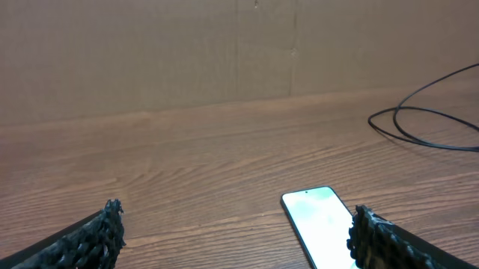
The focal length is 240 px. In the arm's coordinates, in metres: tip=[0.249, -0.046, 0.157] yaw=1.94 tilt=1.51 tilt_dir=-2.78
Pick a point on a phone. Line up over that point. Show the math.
Phone: at (319, 217)
Where the gripper would land: below the picture
Error right in the picture ≈ 0.099 m
Error up in the picture ≈ 0.141 m
Picture right, in the arm's axes = (cos(yaw), sin(yaw)) = (cos(1.94), sin(1.94)) = (-0.361, 0.933)
Picture up, in the arm's axes = (-sin(yaw), cos(yaw)) = (-0.933, -0.361)
Move = error right × picture right + error up × picture up = 0.099 × (-0.361, 0.933) + 0.141 × (-0.933, -0.361) = (-0.167, 0.041) m
Goal = tip + move = (0.249, -0.046) + (-0.167, 0.041) = (0.082, -0.005) m
Length of the move = √((-0.167)² + 0.041²) = 0.172 m
Already lined up (within 0.02 m)? 0.172 ≥ 0.02, so no
